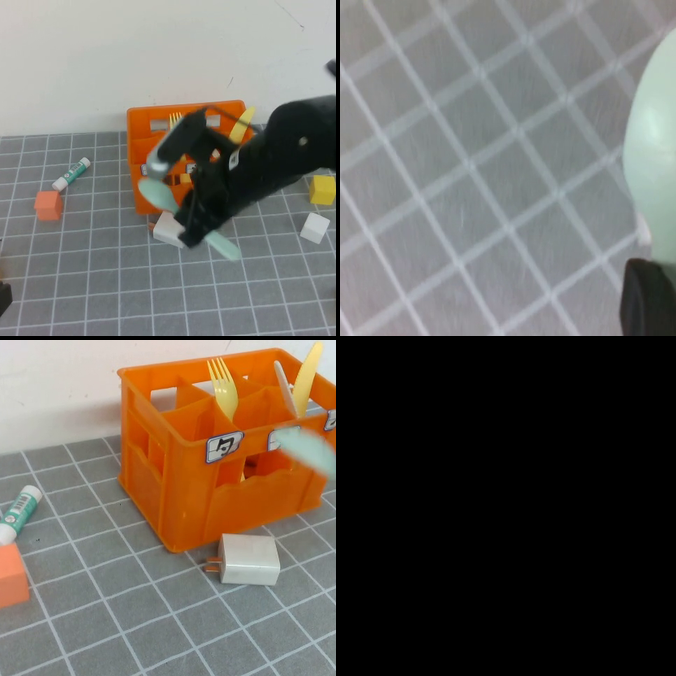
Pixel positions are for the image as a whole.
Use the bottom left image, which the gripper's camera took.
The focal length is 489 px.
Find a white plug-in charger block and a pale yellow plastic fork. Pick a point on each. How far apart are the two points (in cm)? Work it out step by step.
White plug-in charger block: at (249, 560), depth ≈ 46.5 cm
Pale yellow plastic fork: at (222, 388), depth ≈ 49.2 cm
Gap across the image ≈ 17.2 cm
Depth gap = 49.2 − 46.5 = 2.7 cm
Straight-line distance = √(gap across the image² + depth gap²) = √(17.2² + 2.7²) = 17.4 cm
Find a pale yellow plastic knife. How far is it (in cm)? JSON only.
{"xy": [309, 369], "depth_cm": 49.1}
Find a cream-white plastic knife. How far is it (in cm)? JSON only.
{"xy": [283, 386], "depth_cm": 48.6}
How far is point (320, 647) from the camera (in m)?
0.432
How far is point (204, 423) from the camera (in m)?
0.497
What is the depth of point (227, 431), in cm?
48.0
